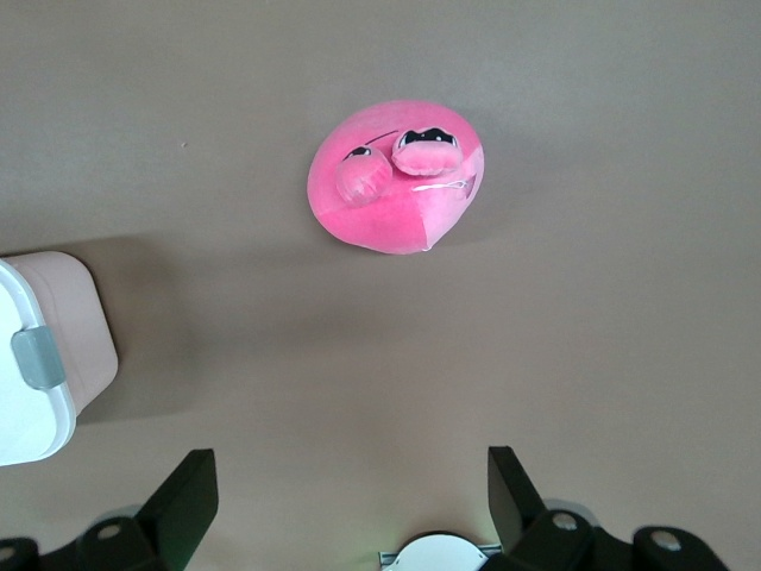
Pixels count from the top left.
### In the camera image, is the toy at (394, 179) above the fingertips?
yes

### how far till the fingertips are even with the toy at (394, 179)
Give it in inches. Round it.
~10 inches

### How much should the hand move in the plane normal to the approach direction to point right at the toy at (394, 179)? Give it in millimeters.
22 millimeters to the right / 125 millimeters up

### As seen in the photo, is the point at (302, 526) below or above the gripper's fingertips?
below

